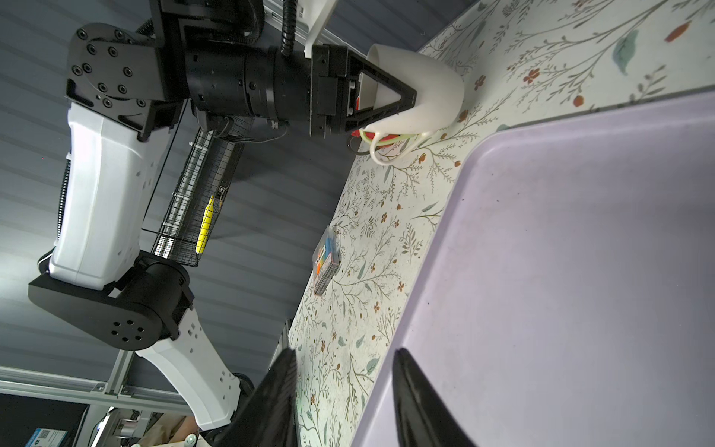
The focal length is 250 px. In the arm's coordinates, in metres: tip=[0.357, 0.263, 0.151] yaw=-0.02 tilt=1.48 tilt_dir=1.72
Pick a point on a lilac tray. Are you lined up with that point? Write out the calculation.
Lilac tray: pixel (557, 328)
Spot straight below the gripper: (559, 421)
Error right in the image ≈ 0.026 m
Error up in the image ≈ 0.038 m
Image right, in the arm's axes = (cos(yaw), sin(yaw)) = (cos(-0.02), sin(-0.02)) = (1.000, -0.020)
Image up, in the arm's axes = (-sin(yaw), cos(yaw)) = (0.020, 1.000)
Move = error right * image right + error up * image up = 0.026 * (1.000, -0.020) + 0.038 * (0.020, 1.000) = (0.027, 0.037) m
Target = tip + move = (0.357, 0.263) + (0.027, 0.037) = (0.384, 0.300) m
Length of the move = sqrt(0.027^2 + 0.037^2) = 0.046 m
Lined up (within 0.02 m)? 0.046 >= 0.02, so no
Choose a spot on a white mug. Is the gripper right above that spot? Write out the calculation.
White mug: pixel (438, 84)
Spot straight below the gripper: (559, 421)
Error right in the image ≈ 0.085 m (measured parallel to the ground, though from here the point appears left of the landing spot)
Error up in the image ≈ 0.240 m
Image right, in the arm's axes = (cos(yaw), sin(yaw)) = (cos(-0.02), sin(-0.02)) = (1.000, -0.020)
Image up, in the arm's axes = (-sin(yaw), cos(yaw)) = (0.020, 1.000)
Move = error right * image right + error up * image up = 0.085 * (1.000, -0.020) + 0.240 * (0.020, 1.000) = (0.090, 0.238) m
Target = tip + move = (0.357, 0.263) + (0.090, 0.238) = (0.447, 0.501) m
Length of the move = sqrt(0.090^2 + 0.238^2) = 0.254 m
Lined up (within 0.02 m)? 0.254 >= 0.02, so no
